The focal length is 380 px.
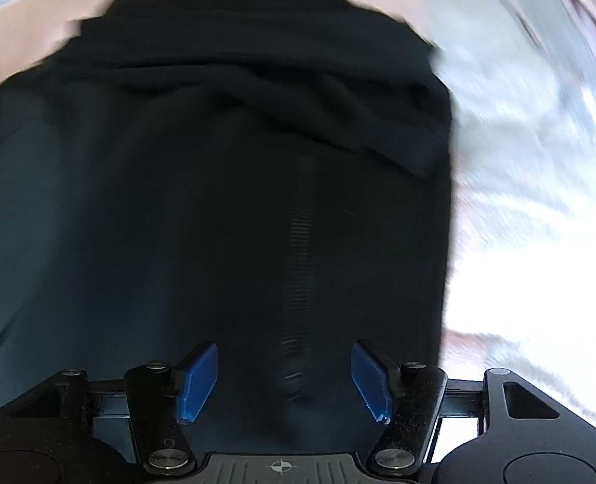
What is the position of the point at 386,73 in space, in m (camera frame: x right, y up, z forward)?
(0.085, 0.162, 0.337)

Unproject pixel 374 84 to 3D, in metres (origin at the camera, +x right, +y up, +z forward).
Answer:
(0.074, 0.151, 0.340)

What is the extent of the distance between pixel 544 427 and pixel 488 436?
1.2 cm

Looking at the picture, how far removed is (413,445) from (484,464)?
0.01 m

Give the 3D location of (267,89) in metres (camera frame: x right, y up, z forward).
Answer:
(-0.025, 0.128, 0.303)

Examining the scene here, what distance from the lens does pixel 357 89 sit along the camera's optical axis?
1.099 feet

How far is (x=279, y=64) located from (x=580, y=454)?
0.36 m

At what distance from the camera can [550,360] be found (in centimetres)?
21.4

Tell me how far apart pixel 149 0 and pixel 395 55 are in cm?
34.5

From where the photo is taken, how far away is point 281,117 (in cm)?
29.4

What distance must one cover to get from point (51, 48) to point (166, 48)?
0.26m

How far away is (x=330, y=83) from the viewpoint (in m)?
0.32

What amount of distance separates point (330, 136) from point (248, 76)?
3.82 inches

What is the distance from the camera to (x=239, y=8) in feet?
1.42

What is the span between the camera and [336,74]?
0.34 m

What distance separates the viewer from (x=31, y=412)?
2.47 inches

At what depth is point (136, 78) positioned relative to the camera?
30.8 centimetres

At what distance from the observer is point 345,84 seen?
1.091ft
